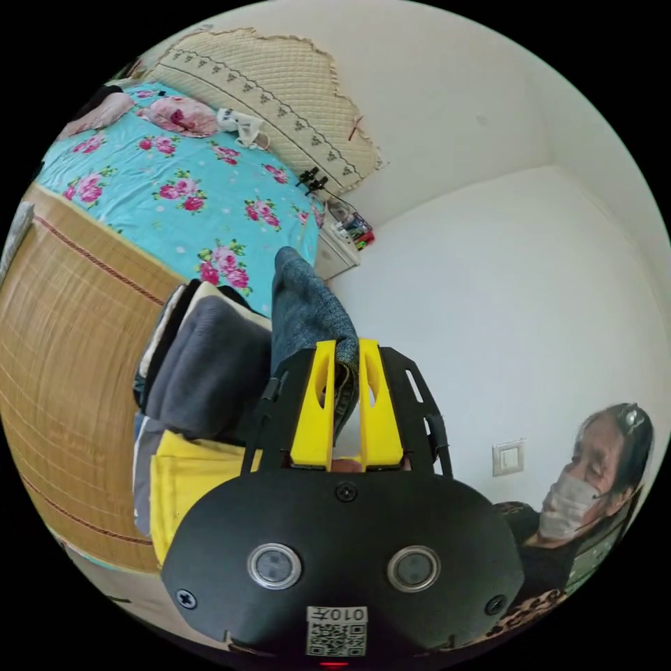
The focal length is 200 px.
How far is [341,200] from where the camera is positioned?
1535 mm

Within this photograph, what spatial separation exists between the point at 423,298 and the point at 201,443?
1449 millimetres

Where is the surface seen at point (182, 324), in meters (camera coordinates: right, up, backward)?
(-0.289, 0.032, -0.297)

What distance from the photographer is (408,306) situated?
1.380 m

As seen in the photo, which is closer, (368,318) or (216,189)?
(216,189)

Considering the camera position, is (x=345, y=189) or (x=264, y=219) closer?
(x=264, y=219)

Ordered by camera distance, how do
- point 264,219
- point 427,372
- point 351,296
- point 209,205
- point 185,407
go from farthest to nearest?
point 351,296
point 427,372
point 264,219
point 209,205
point 185,407

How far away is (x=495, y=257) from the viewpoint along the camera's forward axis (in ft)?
3.428

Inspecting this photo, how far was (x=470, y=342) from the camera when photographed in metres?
1.039

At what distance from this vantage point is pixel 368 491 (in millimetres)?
47

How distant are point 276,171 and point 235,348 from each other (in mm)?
1464

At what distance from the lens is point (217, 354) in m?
0.270

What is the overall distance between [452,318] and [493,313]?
27.4cm

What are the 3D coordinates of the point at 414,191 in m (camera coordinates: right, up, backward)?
(0.755, 1.453, -1.483)

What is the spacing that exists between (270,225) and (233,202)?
222mm

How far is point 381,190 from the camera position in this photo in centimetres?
150.4

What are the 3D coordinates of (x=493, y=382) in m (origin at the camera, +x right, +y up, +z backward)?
(0.887, -0.232, -0.891)

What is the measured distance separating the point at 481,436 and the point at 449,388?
1.142ft

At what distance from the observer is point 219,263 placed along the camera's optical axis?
1.926ft

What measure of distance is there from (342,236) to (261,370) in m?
1.643

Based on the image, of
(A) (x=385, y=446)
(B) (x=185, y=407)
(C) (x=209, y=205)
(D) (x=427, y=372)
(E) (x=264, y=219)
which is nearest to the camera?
(A) (x=385, y=446)

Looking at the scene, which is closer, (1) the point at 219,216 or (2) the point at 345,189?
(1) the point at 219,216

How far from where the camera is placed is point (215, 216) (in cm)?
60.3
